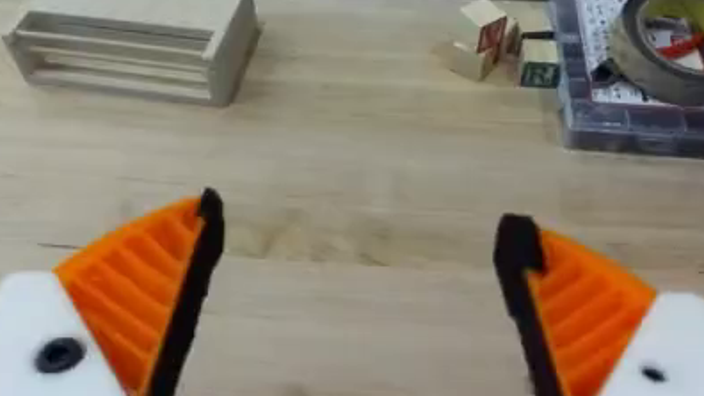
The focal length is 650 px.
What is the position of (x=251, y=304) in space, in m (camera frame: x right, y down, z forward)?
(-0.068, 0.072, 0.443)

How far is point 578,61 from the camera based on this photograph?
53.6 cm

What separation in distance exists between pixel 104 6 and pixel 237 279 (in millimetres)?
275

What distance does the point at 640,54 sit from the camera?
492mm

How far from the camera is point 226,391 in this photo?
15.99 inches

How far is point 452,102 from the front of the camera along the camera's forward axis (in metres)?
0.556

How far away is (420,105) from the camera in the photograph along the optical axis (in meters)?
0.554

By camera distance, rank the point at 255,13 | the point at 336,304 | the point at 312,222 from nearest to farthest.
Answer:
the point at 336,304 → the point at 312,222 → the point at 255,13

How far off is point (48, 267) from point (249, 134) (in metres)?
0.181

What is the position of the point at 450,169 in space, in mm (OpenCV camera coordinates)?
(77, -22, 512)

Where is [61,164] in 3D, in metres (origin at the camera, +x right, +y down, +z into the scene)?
(-0.231, -0.027, 0.516)

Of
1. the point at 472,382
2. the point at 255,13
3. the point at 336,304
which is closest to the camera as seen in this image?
the point at 472,382

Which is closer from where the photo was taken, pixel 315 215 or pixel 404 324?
pixel 404 324

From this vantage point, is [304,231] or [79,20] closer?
[304,231]

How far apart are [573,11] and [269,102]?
28.1cm

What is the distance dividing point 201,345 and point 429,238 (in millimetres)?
174

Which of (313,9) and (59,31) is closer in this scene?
(59,31)

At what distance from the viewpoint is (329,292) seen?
44.8cm

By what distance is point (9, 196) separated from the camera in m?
0.497

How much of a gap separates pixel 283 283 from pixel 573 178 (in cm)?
23.8

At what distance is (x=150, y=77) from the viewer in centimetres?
56.2

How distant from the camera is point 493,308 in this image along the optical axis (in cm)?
44.0
